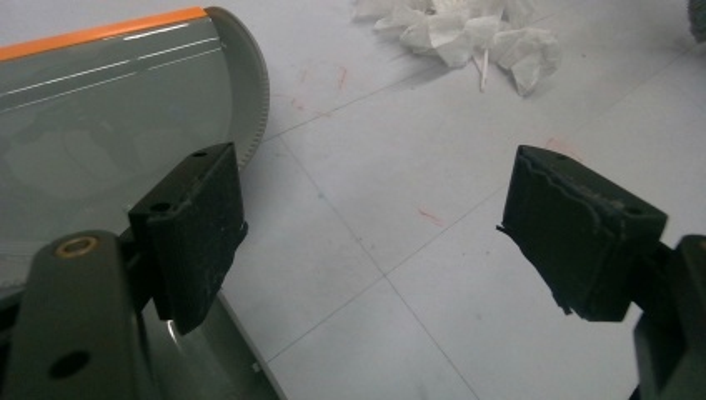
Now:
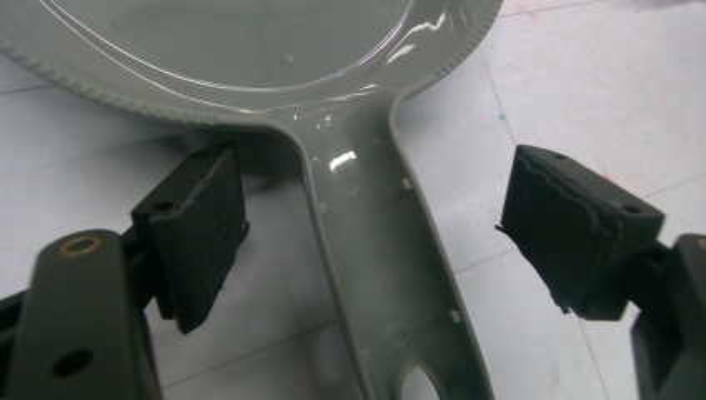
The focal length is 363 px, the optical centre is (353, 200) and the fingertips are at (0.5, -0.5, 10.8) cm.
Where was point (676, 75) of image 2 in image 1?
[457, 122]
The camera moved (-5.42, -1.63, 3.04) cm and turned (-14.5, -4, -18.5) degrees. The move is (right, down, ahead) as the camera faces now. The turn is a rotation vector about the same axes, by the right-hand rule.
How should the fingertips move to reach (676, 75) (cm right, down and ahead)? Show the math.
Match in image 1: (457, 122)
Lens distortion: small
Without the rotation = (457, 122) rotated by (14.5, 4, 18.5) degrees = (532, 64)
Parallax in x = 532 - 676 = -144 px
Pixels from centre = 532 - 353 = 179 px
Depth = (focal length · move right - pixels from centre · move ahead) / parallax = (363 · (-5.42) - 179 · 3.04) / (-144) = (-1967.46 - 544.16) / (-144) = -2511.62 / (-144) = 17.4 cm
Right of the camera ≈ 15.7 cm
Down from the camera ≈ -6.0 cm
Offset = (right, down, depth) - fingertips = (15.7, -6.0, 17.4) - (0.5, -0.5, 10.8) = (15.2, -5.5, 6.6) cm
Would the fingertips close on that exact spot? no
